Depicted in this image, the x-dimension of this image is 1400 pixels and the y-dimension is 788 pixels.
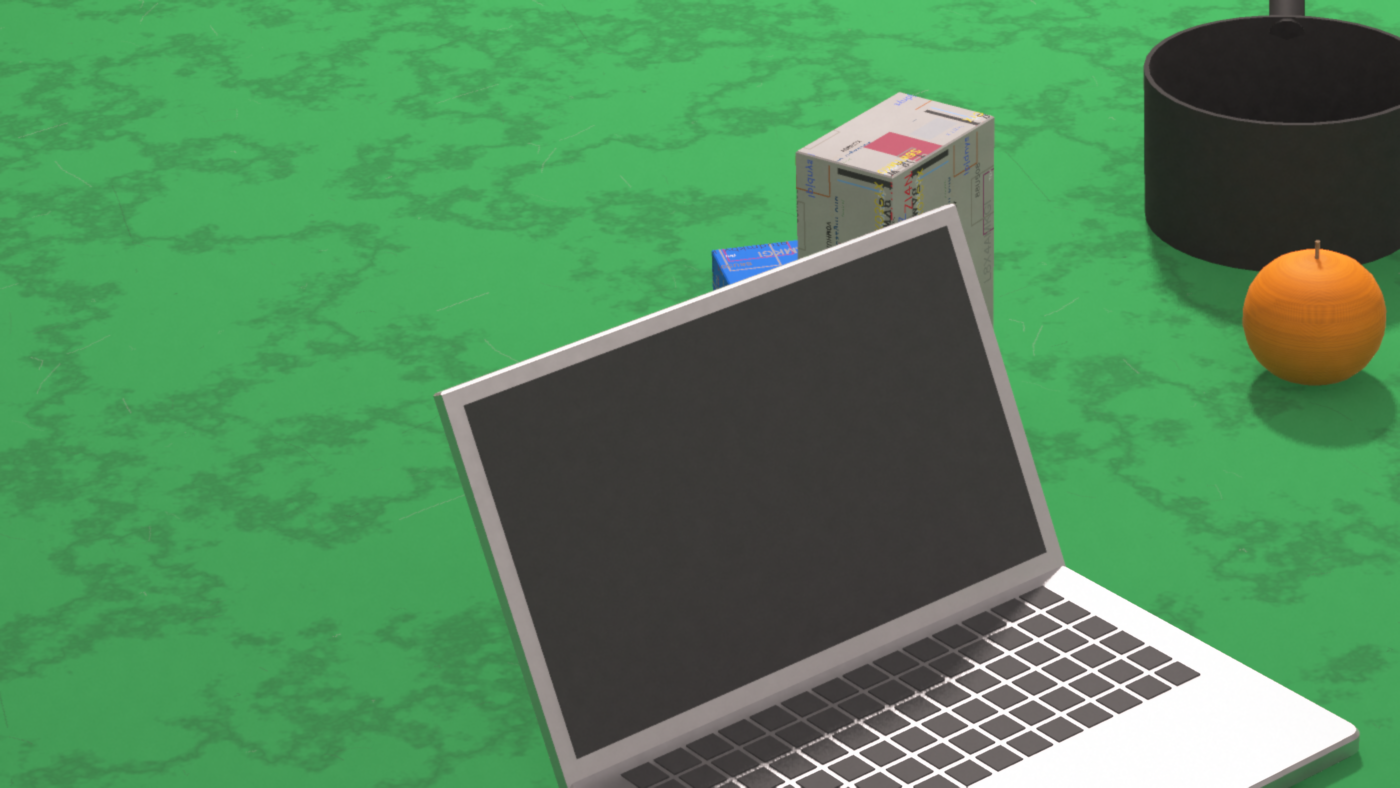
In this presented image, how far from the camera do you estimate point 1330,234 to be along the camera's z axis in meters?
2.254

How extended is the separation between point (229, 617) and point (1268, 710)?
521 millimetres

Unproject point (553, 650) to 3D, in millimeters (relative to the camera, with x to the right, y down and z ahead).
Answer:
(-67, 118, 1780)

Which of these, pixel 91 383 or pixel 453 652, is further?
pixel 91 383

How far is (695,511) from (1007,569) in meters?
0.185

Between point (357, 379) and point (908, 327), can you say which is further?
point (357, 379)

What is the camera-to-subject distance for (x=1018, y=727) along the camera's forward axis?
1.809 meters

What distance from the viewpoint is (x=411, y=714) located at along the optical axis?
1860 millimetres

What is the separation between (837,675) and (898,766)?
0.285 feet

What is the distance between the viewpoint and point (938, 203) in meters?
2.033

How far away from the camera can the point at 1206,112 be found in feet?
7.346

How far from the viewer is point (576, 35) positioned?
2629 millimetres

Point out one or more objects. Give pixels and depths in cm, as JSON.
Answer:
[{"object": "pot", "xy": [1274, 168], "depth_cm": 223.4}]

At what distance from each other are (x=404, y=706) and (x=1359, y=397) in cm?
58.4

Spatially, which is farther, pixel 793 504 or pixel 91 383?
pixel 91 383

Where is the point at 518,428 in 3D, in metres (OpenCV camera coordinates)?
(-0.083, 0.016, 1.779)

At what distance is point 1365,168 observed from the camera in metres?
2.241

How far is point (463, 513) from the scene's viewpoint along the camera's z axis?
2.037 metres
